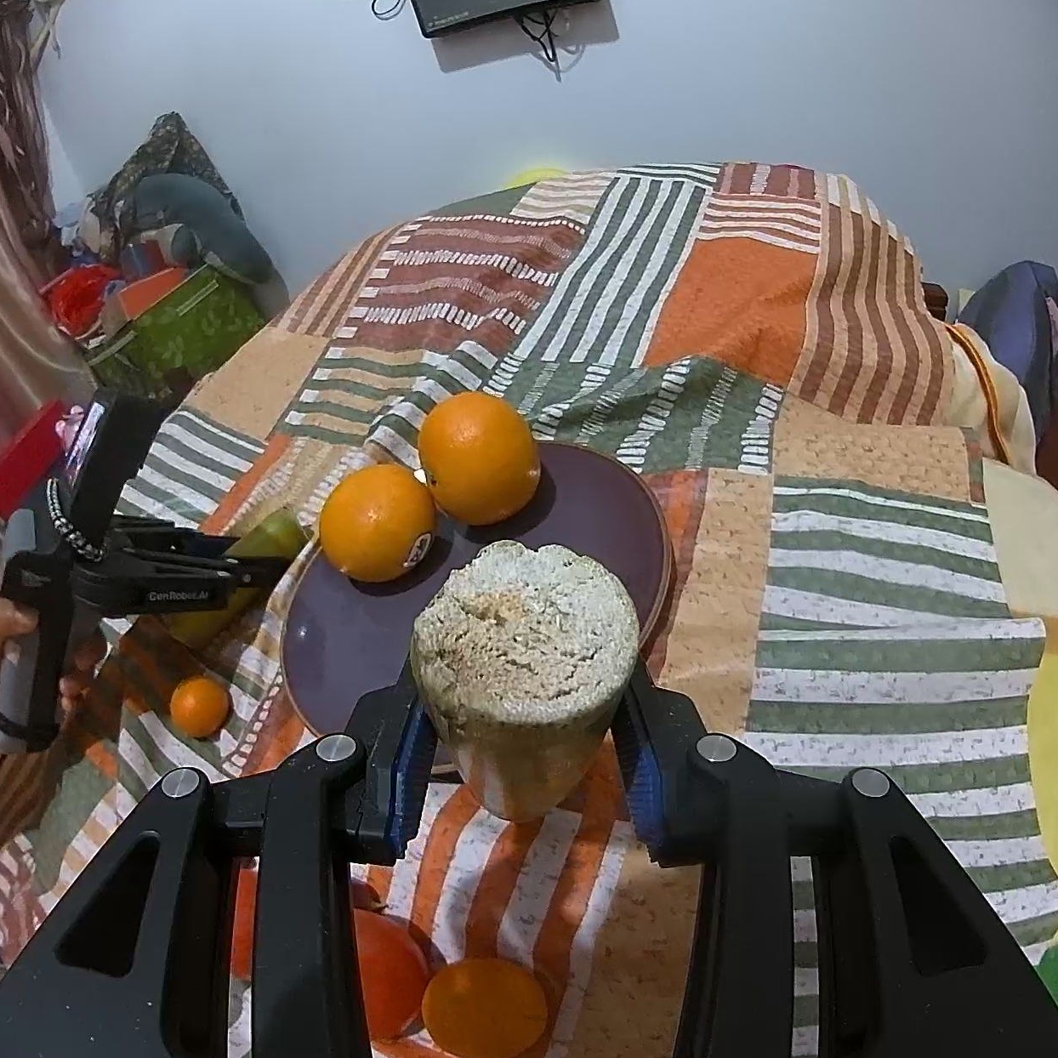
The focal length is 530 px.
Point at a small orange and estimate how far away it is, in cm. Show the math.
Position in the image: (475, 447)
Edges: (456, 395), (503, 520)
Apparent size = √((503 − 456)² + (520 − 395)²) = 134 px
Actual size ≈ 6.7 cm
Distance from the camera = focal length × actual size / apparent size = 530 × 6.7 / 134 = 26.5 cm
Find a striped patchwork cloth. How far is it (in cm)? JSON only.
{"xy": [882, 597], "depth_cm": 18.3}
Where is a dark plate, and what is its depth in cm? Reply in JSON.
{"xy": [348, 632], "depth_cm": 25.1}
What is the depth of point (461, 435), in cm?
24.6
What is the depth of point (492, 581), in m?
0.093
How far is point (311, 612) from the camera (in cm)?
26.0
